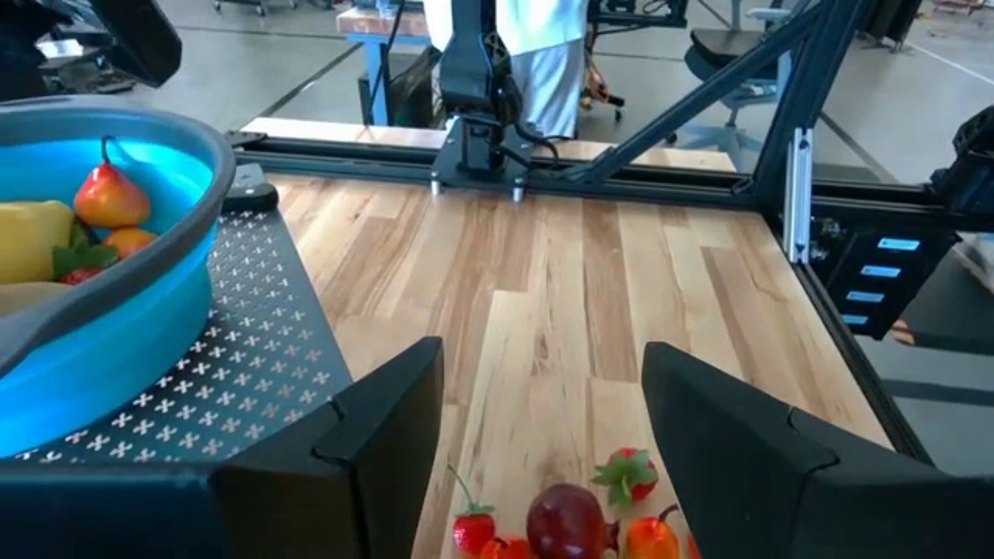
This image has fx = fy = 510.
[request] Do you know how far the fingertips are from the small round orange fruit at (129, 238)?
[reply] 26 cm
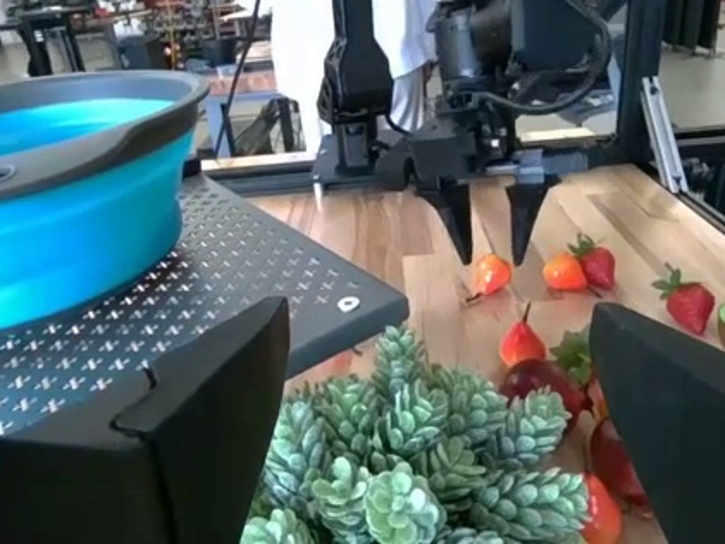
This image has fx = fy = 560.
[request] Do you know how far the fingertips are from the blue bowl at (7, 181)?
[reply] 15 cm
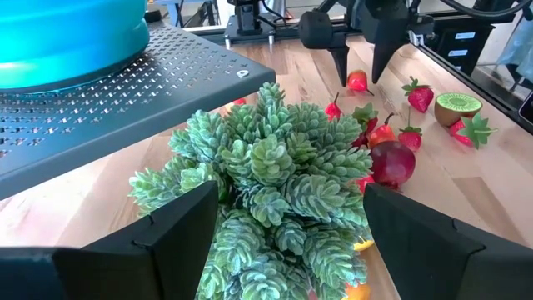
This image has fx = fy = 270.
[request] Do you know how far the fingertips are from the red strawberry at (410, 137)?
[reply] 28 cm
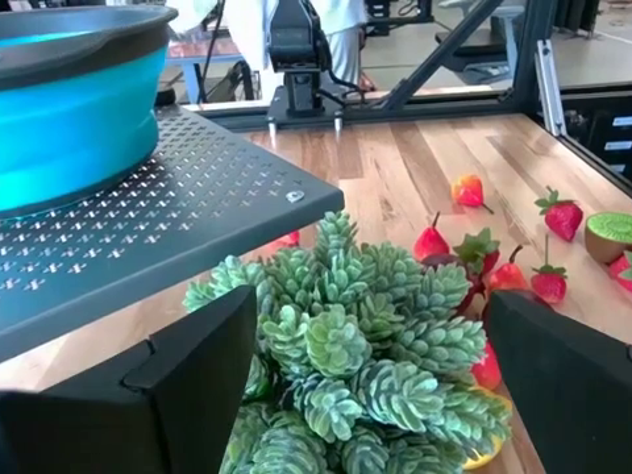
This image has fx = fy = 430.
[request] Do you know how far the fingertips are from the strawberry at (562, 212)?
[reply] 37 cm
